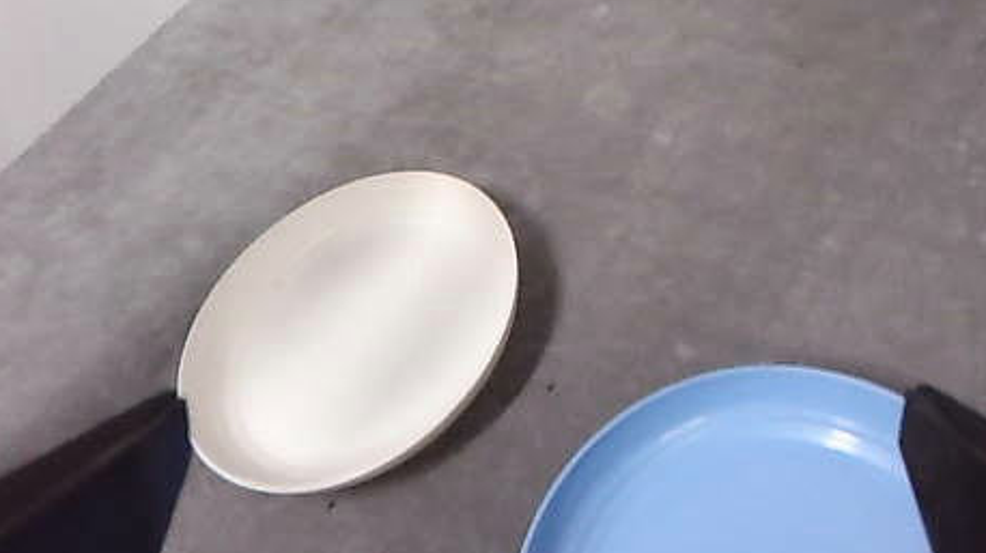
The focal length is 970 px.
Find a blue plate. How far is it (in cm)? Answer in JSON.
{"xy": [726, 549], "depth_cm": 39.1}
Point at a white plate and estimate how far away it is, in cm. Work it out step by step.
Location: (351, 330)
Opposite edges: (215, 468), (488, 196)
Size in pixels = √((488 - 215)² + (468 - 196)²) = 385 px
True size ≈ 20.0 cm
Distance = focal length × true size / size in pixels = 970 × 20.0 / 385 = 50.4 cm
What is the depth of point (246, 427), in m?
0.522
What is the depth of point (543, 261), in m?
0.531
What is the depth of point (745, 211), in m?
0.505
